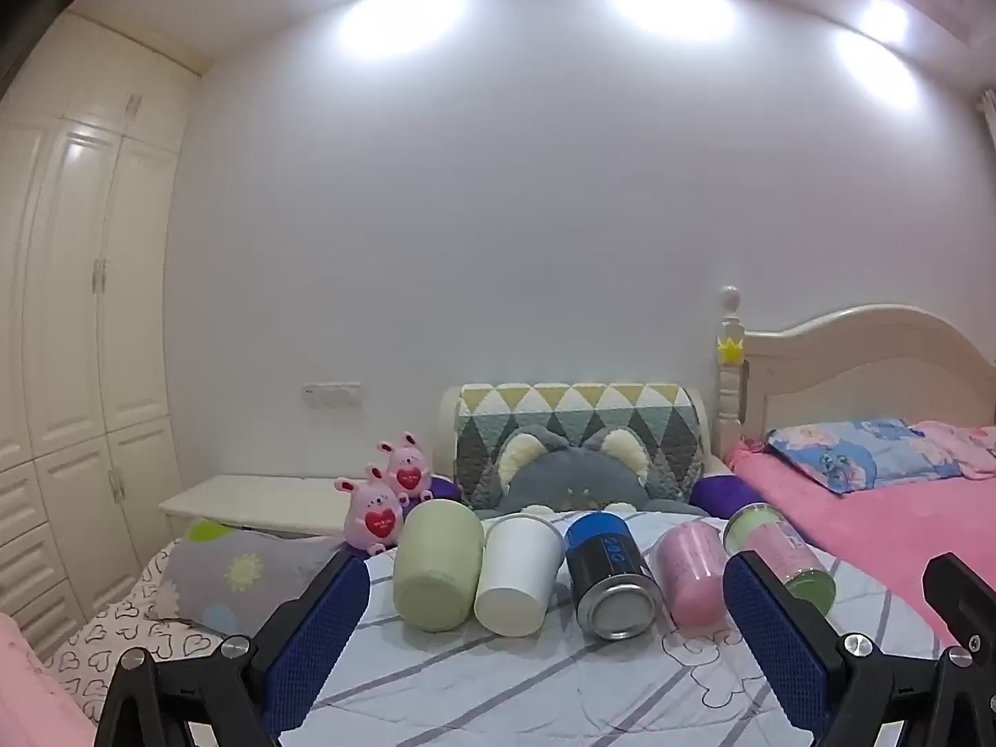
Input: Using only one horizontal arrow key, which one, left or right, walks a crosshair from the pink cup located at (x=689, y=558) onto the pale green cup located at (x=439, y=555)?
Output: left
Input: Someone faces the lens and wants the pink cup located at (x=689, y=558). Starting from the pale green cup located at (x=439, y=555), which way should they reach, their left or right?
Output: left
